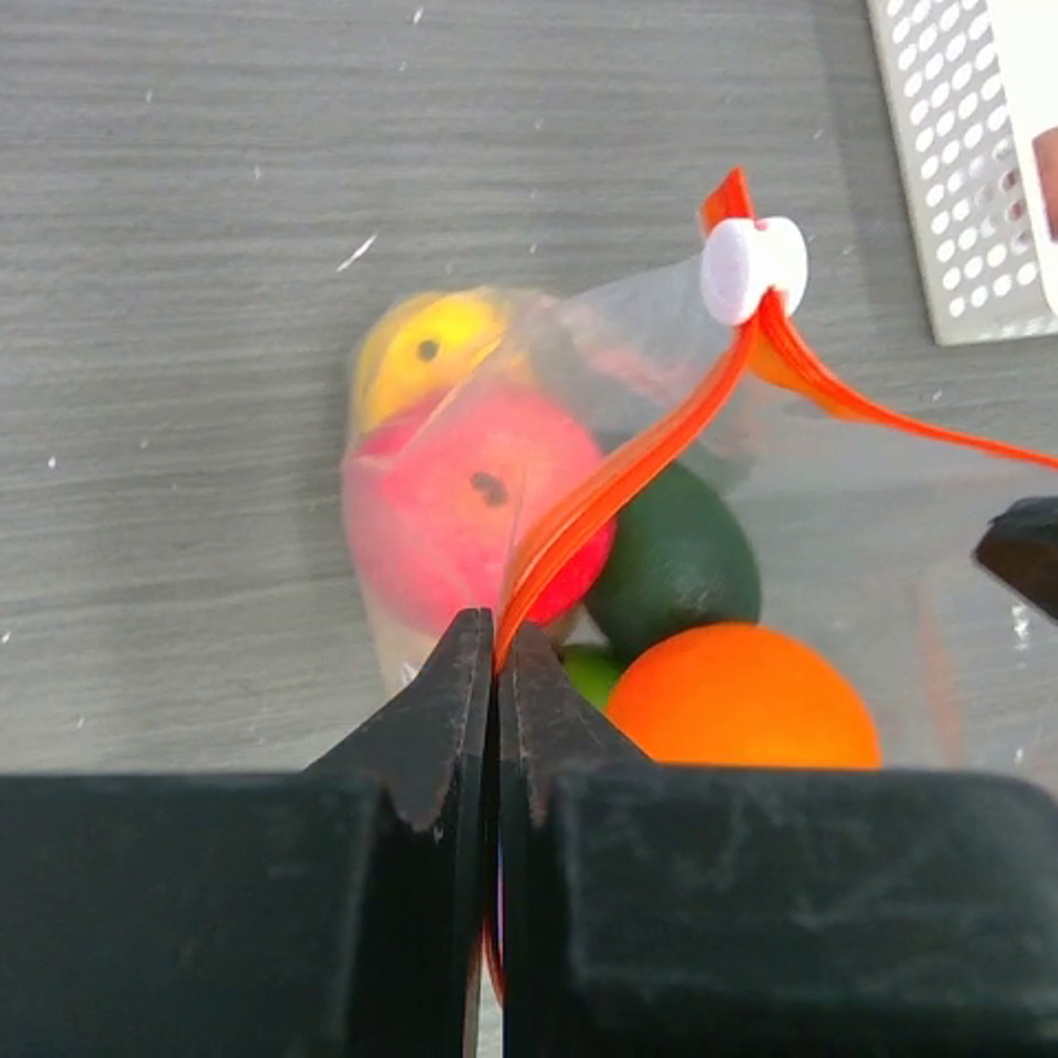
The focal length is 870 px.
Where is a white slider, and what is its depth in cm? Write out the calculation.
Location: (750, 258)
Edges: (701, 273), (806, 268)
Size in pixels = sqrt((806 - 701)^2 + (273 - 268)^2) = 105 px
Real size: about 1.5 cm
Distance from the camera = focal length * real size / size in pixels = 870 * 1.5 / 105 = 12.4 cm
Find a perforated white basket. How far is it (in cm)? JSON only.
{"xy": [990, 254], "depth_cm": 41.0}
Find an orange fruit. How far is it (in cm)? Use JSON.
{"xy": [735, 695], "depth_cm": 22.2}
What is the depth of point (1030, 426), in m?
0.47
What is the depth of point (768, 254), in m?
0.12
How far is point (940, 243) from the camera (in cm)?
44.1
